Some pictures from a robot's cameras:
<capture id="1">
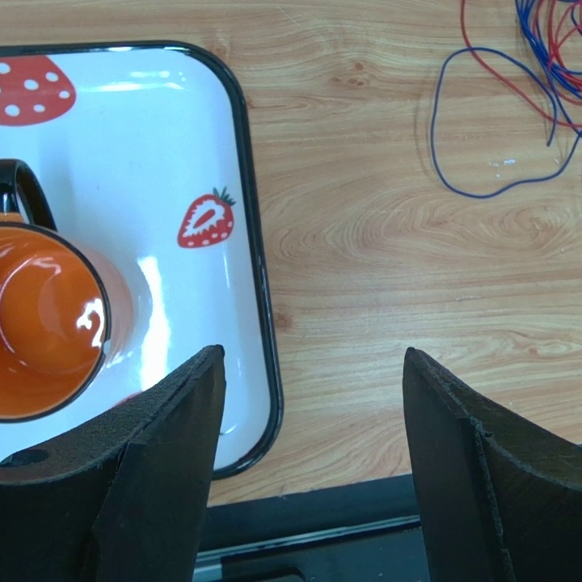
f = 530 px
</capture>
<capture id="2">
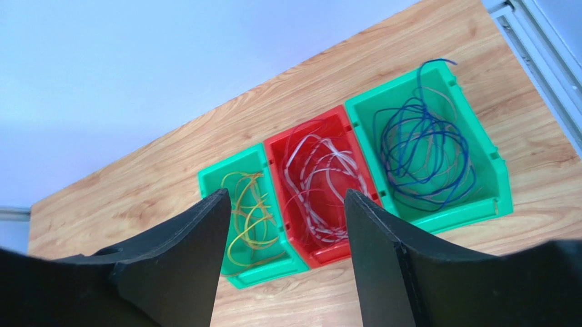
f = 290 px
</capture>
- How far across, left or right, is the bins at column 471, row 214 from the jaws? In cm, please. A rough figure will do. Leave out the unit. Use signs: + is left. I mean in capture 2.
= -20
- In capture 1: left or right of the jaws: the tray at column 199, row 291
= left
